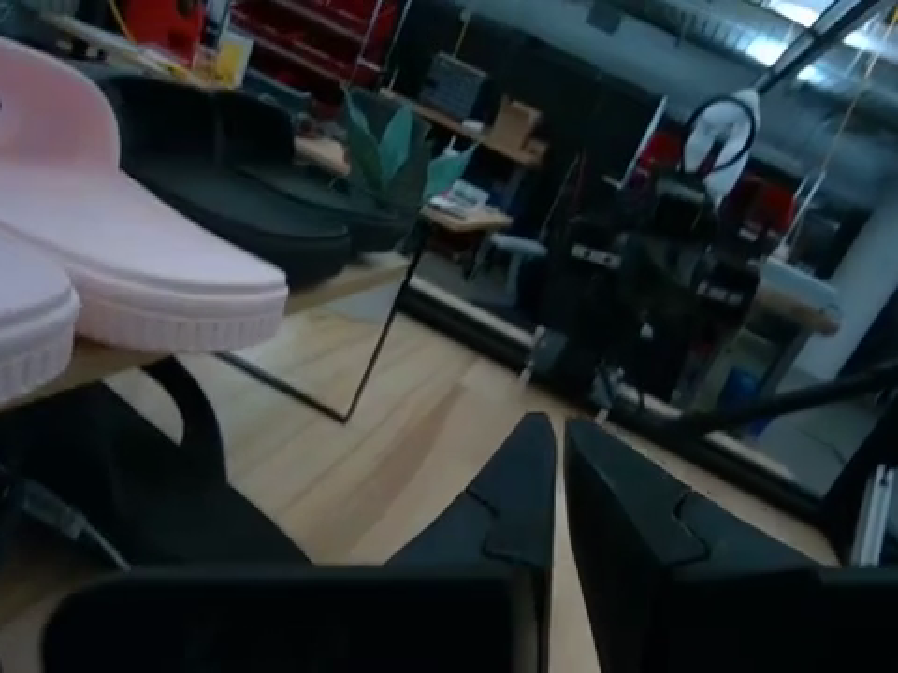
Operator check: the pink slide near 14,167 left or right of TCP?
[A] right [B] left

B

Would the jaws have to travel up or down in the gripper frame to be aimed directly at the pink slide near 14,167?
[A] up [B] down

A

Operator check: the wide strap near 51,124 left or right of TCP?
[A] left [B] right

A

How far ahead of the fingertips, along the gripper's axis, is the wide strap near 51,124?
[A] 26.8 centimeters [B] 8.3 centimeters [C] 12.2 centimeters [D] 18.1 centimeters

D

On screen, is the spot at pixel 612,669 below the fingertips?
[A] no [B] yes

B

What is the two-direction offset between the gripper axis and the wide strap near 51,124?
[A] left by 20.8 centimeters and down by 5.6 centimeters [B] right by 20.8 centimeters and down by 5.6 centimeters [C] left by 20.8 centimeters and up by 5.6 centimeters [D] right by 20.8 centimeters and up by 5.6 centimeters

C

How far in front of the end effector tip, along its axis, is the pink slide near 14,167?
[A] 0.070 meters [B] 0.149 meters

B

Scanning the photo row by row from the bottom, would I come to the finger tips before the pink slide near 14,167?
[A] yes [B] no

A

